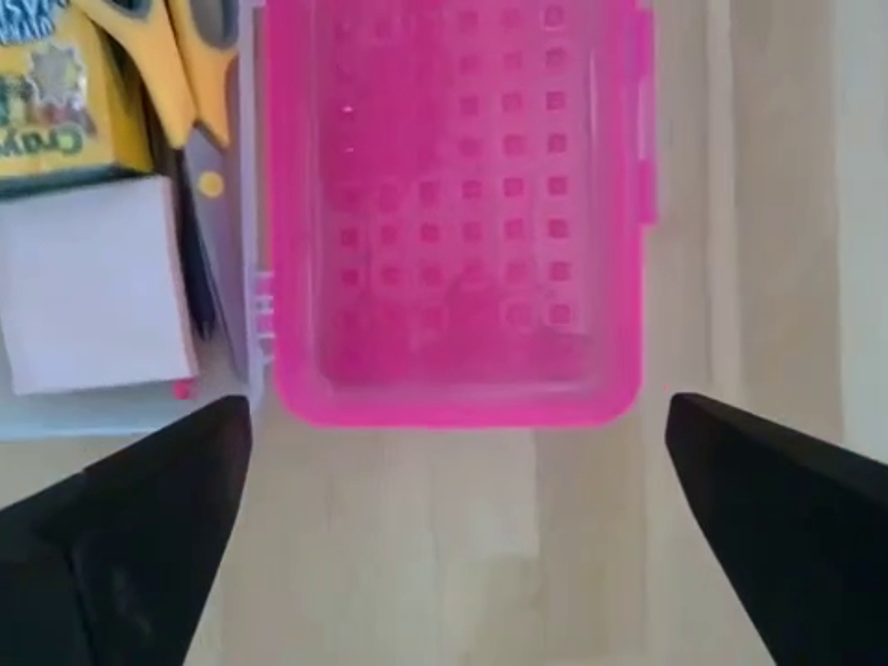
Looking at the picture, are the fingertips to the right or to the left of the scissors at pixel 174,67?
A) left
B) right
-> B
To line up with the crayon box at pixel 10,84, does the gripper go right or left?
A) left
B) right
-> A
